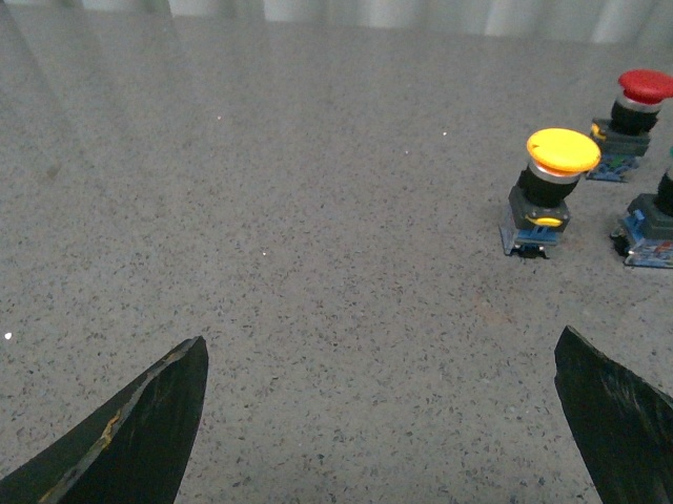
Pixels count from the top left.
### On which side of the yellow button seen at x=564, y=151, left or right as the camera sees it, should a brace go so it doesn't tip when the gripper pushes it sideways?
Right

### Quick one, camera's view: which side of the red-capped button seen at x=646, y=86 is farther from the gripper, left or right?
Right

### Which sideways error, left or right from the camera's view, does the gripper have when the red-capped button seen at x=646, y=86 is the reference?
Left

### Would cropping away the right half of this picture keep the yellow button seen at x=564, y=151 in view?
No

